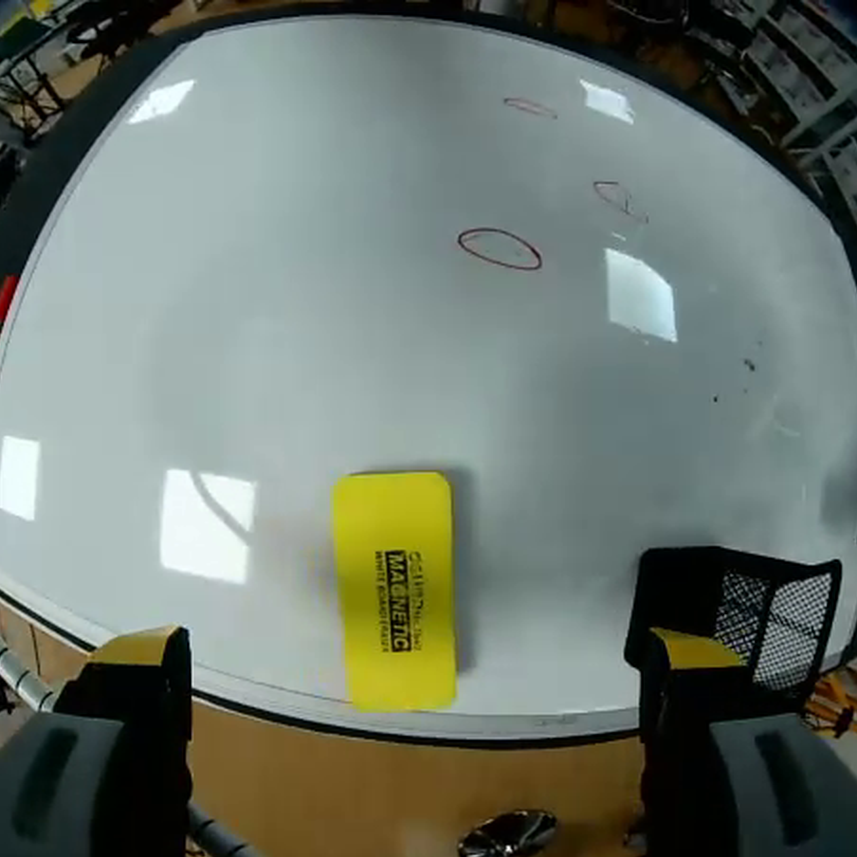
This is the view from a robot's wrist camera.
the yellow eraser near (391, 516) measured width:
4.7 cm
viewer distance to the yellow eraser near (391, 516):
16.2 cm
